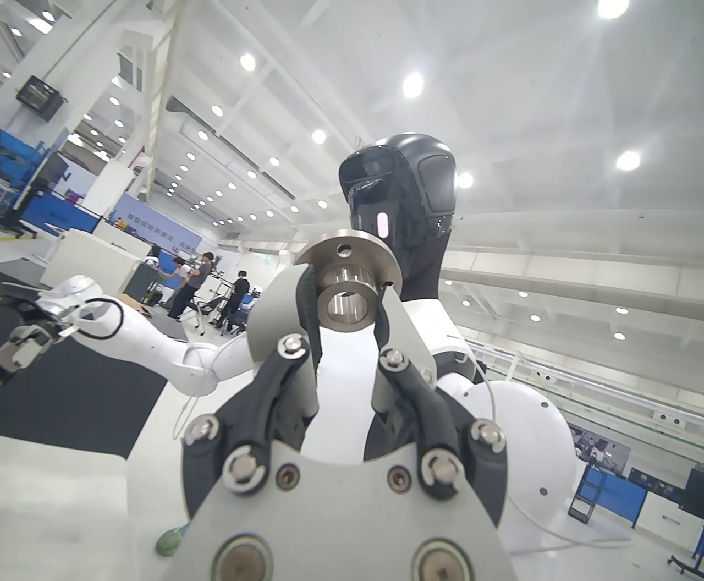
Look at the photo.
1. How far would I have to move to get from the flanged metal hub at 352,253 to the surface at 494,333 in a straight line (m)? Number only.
8.818
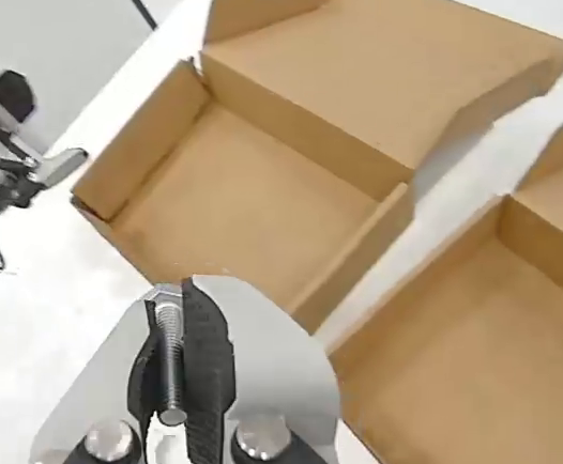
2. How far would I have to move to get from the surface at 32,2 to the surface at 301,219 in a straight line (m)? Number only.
0.639
